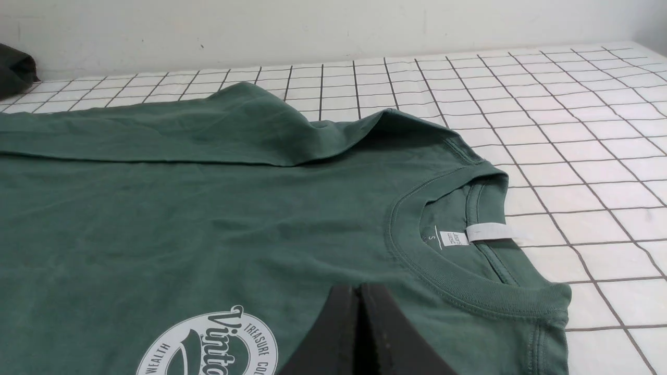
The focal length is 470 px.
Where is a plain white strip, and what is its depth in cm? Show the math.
Pixel: (487, 231)
Opposite edges: (466, 233), (514, 229)
Apparent span = √((514 - 466)² + (233 - 229)²) = 48 px
Actual span ≈ 3.8 cm
Depth = focal length × actual span / apparent span = 470 × 3.8 / 48 = 37.2 cm
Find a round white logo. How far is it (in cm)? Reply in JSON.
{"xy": [208, 344], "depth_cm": 29.6}
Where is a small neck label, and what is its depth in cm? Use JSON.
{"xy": [454, 238], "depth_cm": 36.9}
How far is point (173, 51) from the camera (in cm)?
73.4
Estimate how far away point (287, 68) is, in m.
0.723
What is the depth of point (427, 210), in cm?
40.4
